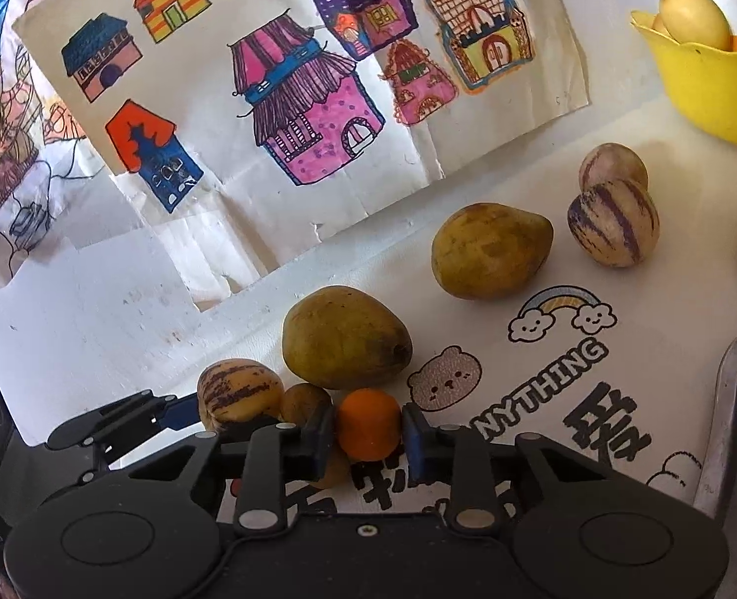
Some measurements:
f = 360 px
Question: What's the distance to point (342, 121) from the camera position? Tell me briefly.
Answer: Estimated at 217 mm.

Question: Between point (649, 508) and point (610, 333), how far is it? Tell me briefly.
Answer: I get 125 mm.

Question: Point (347, 26) — depth? Tell me briefly.
Answer: Point (347, 26) sits about 181 mm away.

